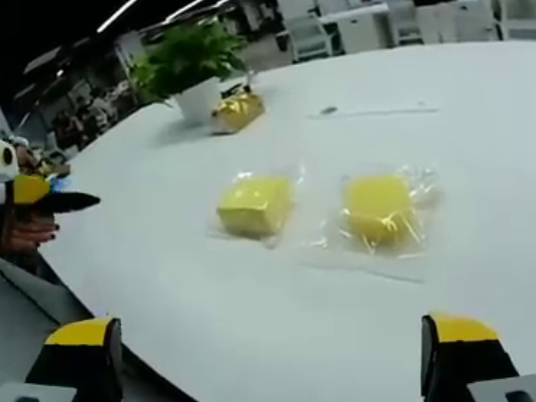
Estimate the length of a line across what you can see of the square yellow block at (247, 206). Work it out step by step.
Real size ≈ 9.9 cm
Opposite edges: (218, 206), (291, 206)
Size in pixels = 291 − 218 = 73 px
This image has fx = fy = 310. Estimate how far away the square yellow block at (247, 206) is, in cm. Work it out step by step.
Distance = focal length × real size ÷ size in pixels = 310 × 9.9 ÷ 73 = 42.0 cm
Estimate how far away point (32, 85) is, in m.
4.52
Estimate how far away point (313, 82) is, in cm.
92.0
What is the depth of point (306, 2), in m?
4.98
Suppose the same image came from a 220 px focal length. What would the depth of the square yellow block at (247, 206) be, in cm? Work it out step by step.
Distance = focal length × real size ÷ size in pixels = 220 × 9.9 ÷ 73 = 29.8 cm
